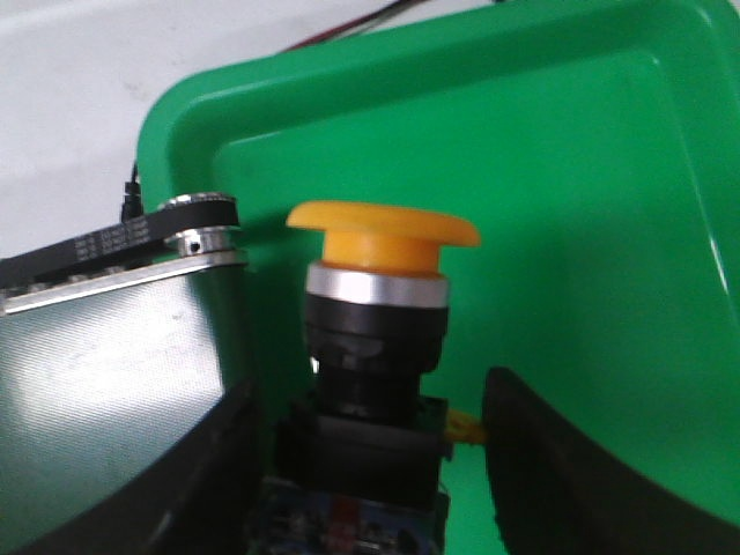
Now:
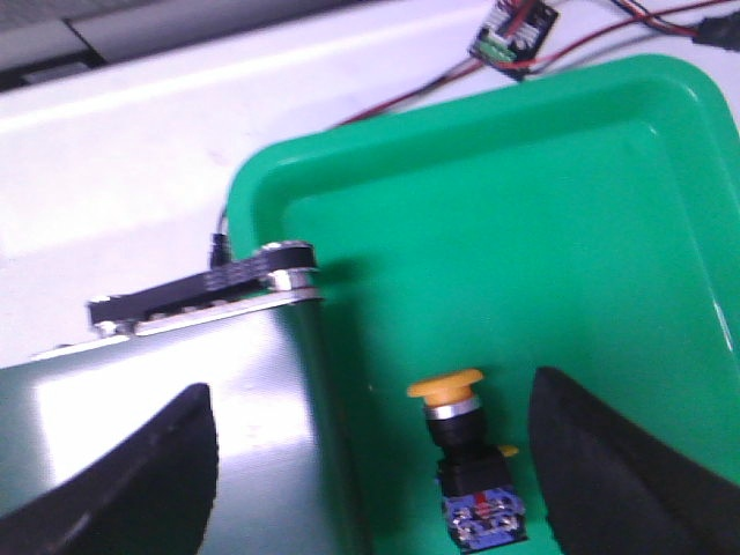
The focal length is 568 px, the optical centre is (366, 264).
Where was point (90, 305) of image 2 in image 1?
out of view
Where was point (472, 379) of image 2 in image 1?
hidden
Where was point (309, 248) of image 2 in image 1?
[229, 201]
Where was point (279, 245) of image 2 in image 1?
[190, 198]
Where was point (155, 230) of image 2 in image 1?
[60, 178]
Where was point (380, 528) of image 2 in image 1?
hidden
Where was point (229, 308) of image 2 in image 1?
[122, 277]
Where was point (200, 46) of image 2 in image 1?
out of view
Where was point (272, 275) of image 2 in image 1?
[180, 236]
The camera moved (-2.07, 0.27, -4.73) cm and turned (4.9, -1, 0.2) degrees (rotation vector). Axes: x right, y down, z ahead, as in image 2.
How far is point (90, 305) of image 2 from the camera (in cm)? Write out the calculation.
In image 1: out of view, so can't triangulate
Depth by eye ≈ 26.0 cm
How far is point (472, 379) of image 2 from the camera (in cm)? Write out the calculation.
In image 1: hidden, so can't triangulate
Depth by eye ≈ 26.4 cm
